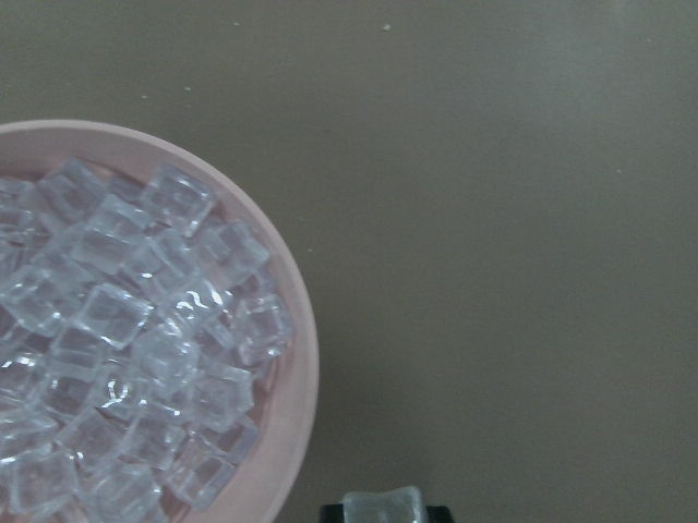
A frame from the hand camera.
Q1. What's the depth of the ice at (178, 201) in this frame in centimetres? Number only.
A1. 22

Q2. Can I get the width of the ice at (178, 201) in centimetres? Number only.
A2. 3

